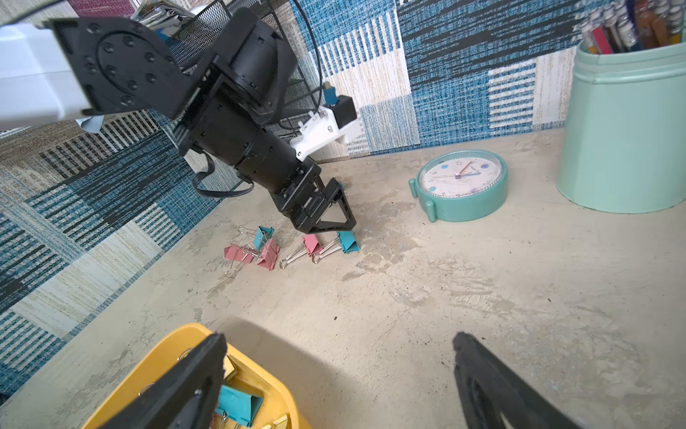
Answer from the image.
From the camera's view, to sweep the round teal clock away from the gripper, do you sweep to the left? Answer: No.
If the image centre were the origin and the x-axis pointed left, would the teal clip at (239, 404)'s x value be negative or positive? Answer: Positive.
In a mirrored copy of this image, which would be further left, the round teal clock or the teal clip? Answer: The round teal clock.
